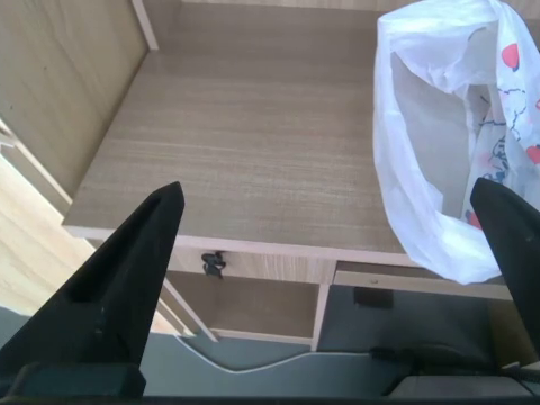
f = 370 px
What is the depth value of the bag at (460, 134)? (Unit: centimeters) Round it. Answer: About 47 cm.
Pick the nearer of the surface at (159, 350) and the surface at (537, 158). Answer: The surface at (537, 158).
Going by depth from the camera, is the surface at (169, 230) the nearer one relative to the surface at (342, 144)? Answer: Yes.
Tell me which of the surface at (285, 83) and the surface at (267, 318) sits nearer to the lens. Answer: The surface at (285, 83).
distance from camera to the surface at (503, 365)? (Unit: centimeters) Round it. Answer: About 90 cm.
